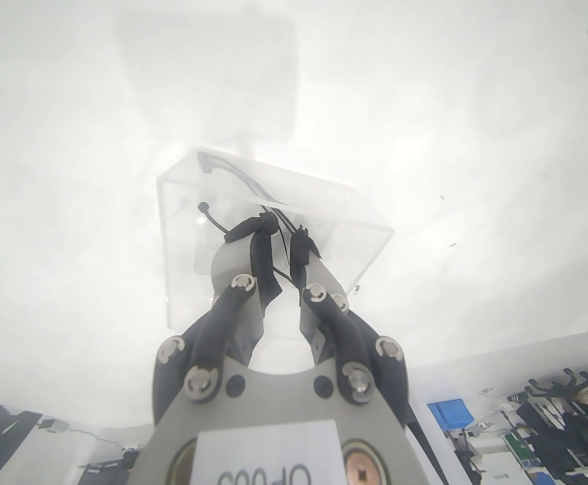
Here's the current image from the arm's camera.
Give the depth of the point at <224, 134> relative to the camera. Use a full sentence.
The range from the camera to the point at <224, 134> is 0.102 m.

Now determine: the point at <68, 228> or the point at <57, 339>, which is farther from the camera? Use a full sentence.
Of the point at <68, 228> and the point at <57, 339>, the one with the larger depth is the point at <57, 339>.

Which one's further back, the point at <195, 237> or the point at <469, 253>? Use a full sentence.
Of the point at <195, 237> and the point at <469, 253>, the one farther from the camera is the point at <469, 253>.

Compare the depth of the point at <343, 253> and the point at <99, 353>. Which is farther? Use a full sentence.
Out of the point at <343, 253> and the point at <99, 353>, the one further from the camera is the point at <99, 353>.

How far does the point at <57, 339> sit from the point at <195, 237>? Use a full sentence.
The straight-line distance between the point at <195, 237> and the point at <57, 339> is 0.191 m.

